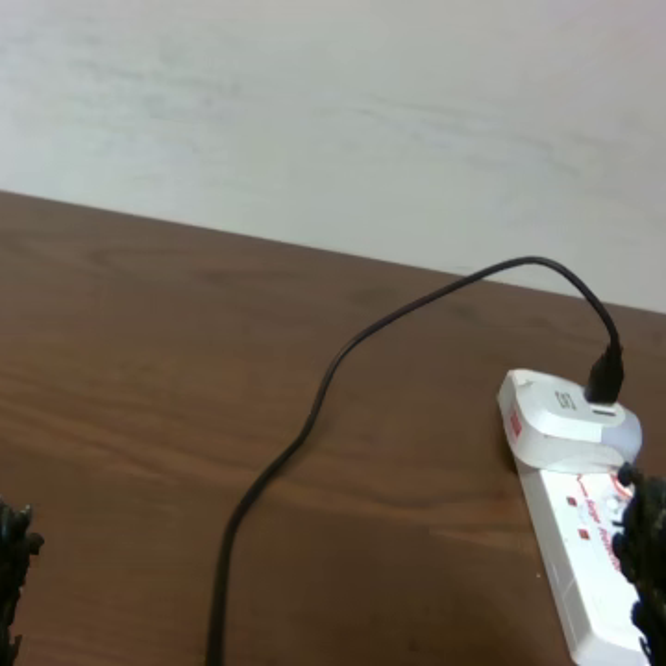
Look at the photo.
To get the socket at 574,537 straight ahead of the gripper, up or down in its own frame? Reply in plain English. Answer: For pointing at the socket at 574,537, the required vertical shift in the gripper frame is down.
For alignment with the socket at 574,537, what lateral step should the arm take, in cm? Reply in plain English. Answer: The lateral shift required before the jaws line up with the socket at 574,537 is 12.7 cm right.
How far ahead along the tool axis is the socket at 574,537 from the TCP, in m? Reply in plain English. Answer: Projected onto the approach axis, the distance from the fingertips to the socket at 574,537 comes to 0.147 m.
